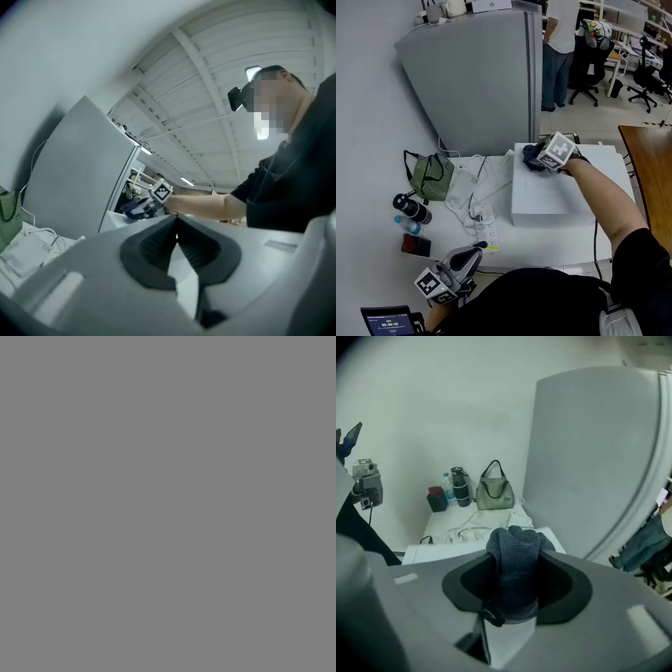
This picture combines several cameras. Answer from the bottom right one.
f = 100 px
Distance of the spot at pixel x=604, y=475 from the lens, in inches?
7.4 inches
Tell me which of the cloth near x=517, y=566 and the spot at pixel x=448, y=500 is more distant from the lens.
The spot at pixel x=448, y=500
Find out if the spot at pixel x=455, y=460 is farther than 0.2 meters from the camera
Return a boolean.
True
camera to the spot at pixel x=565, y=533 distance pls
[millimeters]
365 millimeters
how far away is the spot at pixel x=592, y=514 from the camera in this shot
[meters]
0.246 meters
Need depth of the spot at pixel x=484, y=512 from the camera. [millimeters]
581 millimeters
